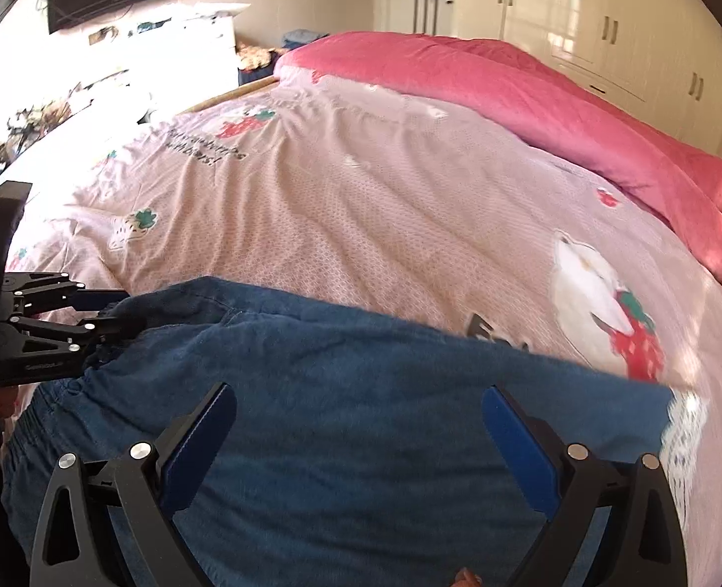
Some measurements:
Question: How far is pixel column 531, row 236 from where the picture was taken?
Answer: 24.7 centimeters

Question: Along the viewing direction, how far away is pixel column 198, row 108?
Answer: 53.1 centimeters

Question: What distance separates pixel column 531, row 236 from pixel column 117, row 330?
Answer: 34.6 centimeters

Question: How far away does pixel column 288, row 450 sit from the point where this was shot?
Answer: 13.4 centimeters

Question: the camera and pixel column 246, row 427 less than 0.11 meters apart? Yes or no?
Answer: no

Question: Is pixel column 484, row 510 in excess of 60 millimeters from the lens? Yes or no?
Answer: yes

